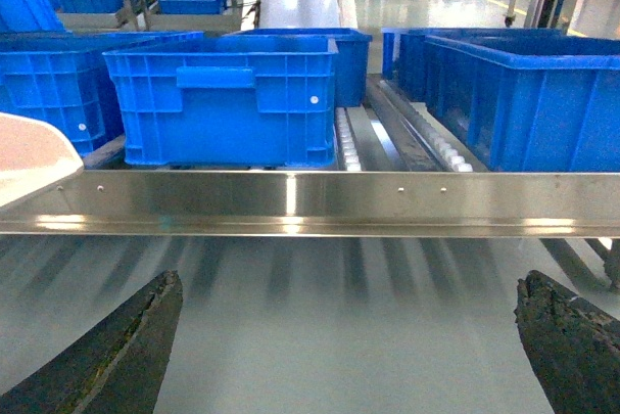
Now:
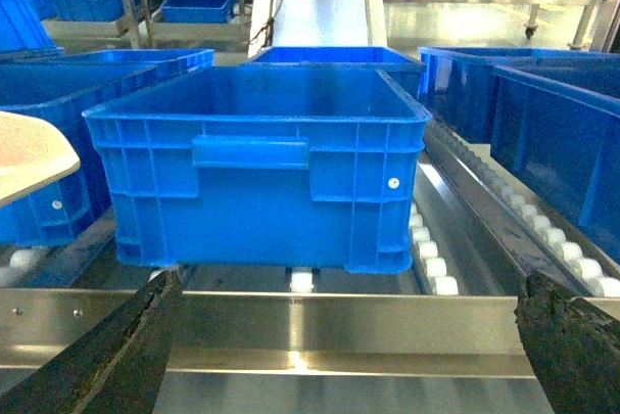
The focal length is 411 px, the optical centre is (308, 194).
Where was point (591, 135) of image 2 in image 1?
[472, 75]
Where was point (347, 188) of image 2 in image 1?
[283, 103]
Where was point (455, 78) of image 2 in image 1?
[402, 49]
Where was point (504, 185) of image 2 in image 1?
[429, 128]
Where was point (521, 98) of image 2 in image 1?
[441, 58]
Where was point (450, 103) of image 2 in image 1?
[401, 71]
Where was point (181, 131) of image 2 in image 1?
[169, 63]
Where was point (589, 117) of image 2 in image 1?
[470, 62]
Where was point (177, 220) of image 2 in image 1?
[167, 130]
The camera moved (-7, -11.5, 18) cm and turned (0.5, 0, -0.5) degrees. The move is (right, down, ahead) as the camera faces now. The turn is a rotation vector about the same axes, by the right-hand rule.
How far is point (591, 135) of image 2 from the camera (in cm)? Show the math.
Same point in image 1: (472, 75)
Lens distortion: small
Corrected for the turn = (472, 75) rotated by (-0.5, 0, 0.5) degrees = (473, 80)
Parallax in x = 473 − 591 = -118 px
Pixels from centre = 473 − 308 = 165 px
Depth = (focal length × move right − pixels from centre × move ahead) ÷ parallax = (411 × (-7) − 165 × 18) ÷ (-118) = (-2877 − 2970) ÷ (-118) = -5847 ÷ (-118) = 49.6 cm
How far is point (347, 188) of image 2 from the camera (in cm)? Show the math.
Same point in image 1: (283, 103)
Lens distortion: small
Corrected for the turn = (283, 103) rotated by (-0.5, 0, 0.5) degrees = (284, 107)
Parallax in y = 107 − 188 = -81 px
Pixels from centre = 107 − 194 = -87 px
Depth = (focal length × move down − pixels from centre × move ahead) ÷ parallax = (411 × (-11.5) − (-87) × 18) ÷ (-81) = (-4726.5 − (-1566)) ÷ (-81) = -3160.5 ÷ (-81) = 39.0 cm
